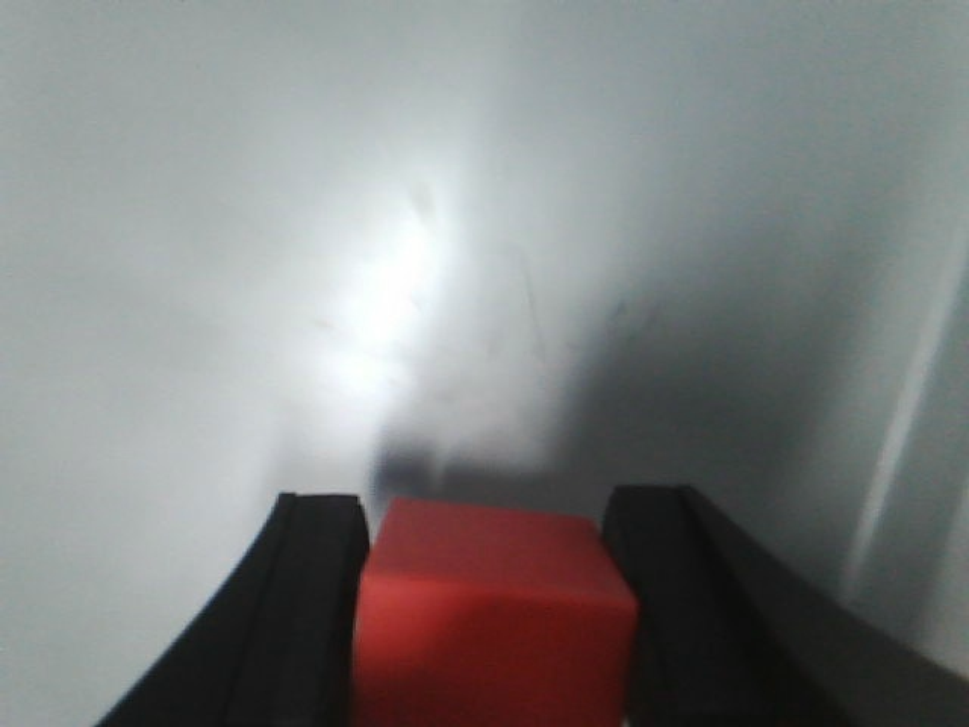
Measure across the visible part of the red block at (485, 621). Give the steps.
Real size ≈ 3.3 cm
Endpoints: (357, 610), (631, 634)
Size in the image = √((631 − 357)² + (634 − 610)²) = 275 px
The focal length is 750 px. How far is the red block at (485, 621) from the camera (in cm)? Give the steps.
Depth = focal length × real size ÷ size in the image = 750 × 3.3 ÷ 275 = 9.0 cm
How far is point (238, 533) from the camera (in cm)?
16.7
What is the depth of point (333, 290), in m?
0.159
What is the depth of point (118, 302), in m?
0.162
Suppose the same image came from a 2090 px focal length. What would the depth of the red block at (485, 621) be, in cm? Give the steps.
Depth = focal length × real size ÷ size in the image = 2090 × 3.3 ÷ 275 = 25.1 cm
